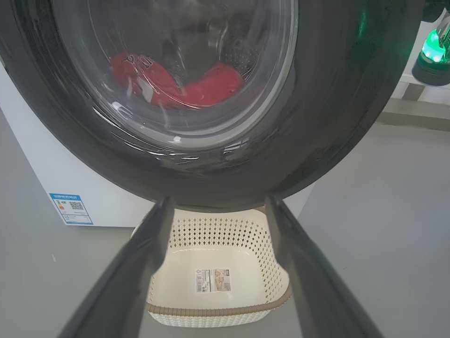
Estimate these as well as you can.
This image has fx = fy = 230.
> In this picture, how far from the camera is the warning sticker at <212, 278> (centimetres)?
about 50.4 centimetres
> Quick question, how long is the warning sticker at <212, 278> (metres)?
about 0.075 metres
